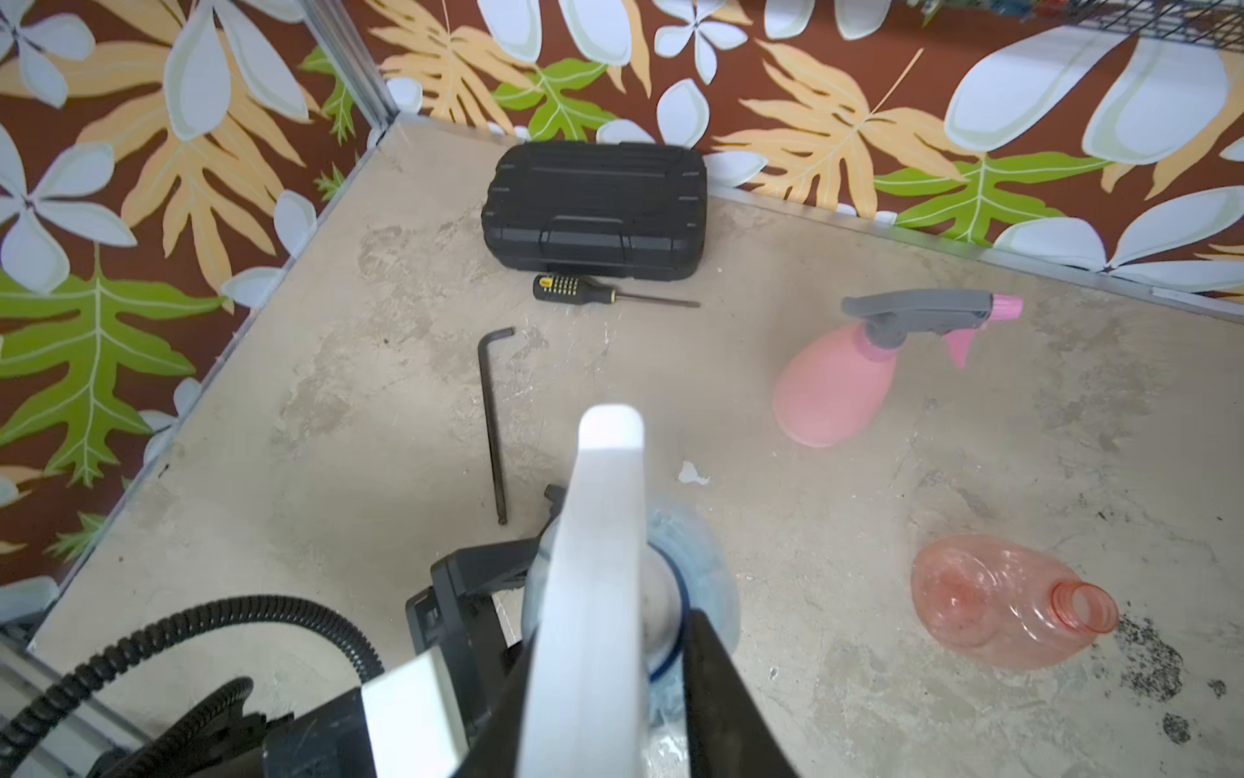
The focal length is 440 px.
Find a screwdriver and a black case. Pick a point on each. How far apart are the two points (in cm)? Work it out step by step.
Screwdriver: pixel (554, 287), depth ≈ 49.3 cm
Black case: pixel (589, 209), depth ≈ 47.1 cm
Difference in the image plane ≈ 8.5 cm
Depth difference = 49.3 - 47.1 = 2.2 cm
Straight-line distance = sqrt(difference in the image plane^2 + depth difference^2) = sqrt(8.5^2 + 2.2^2) = 8.8 cm
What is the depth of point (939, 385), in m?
0.446
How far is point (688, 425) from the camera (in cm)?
45.2
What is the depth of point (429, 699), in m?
0.130
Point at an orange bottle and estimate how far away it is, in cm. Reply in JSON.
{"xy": [1008, 606], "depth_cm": 29.4}
